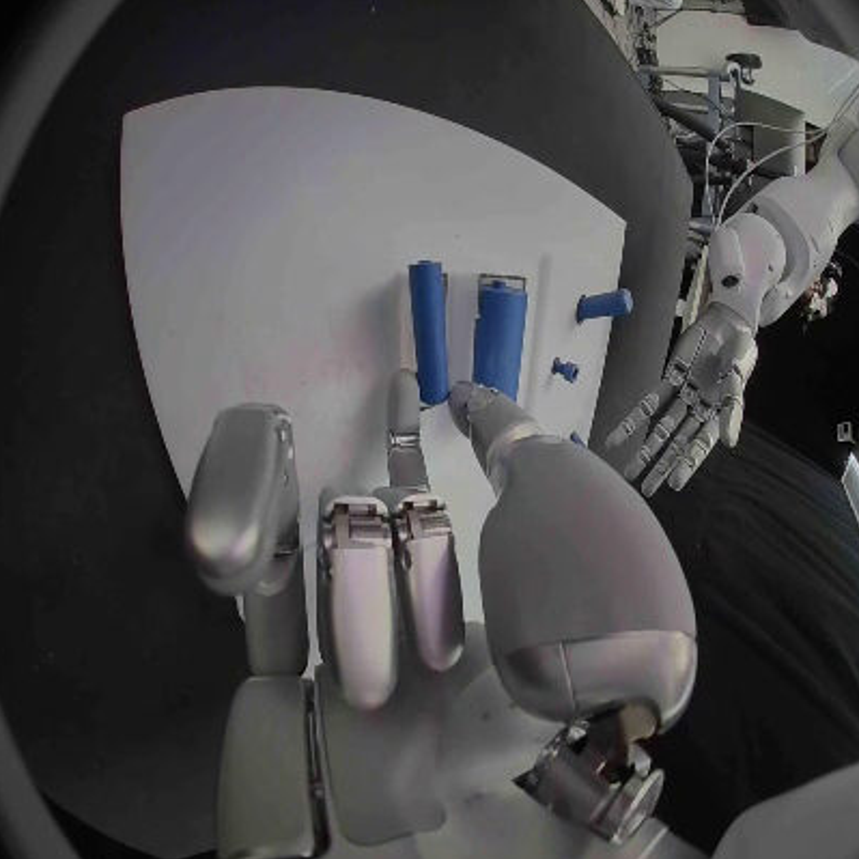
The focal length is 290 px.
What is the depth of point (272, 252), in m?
0.085
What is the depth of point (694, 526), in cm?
101.8
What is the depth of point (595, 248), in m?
0.224
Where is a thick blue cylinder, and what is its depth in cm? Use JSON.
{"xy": [502, 308], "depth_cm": 13.8}
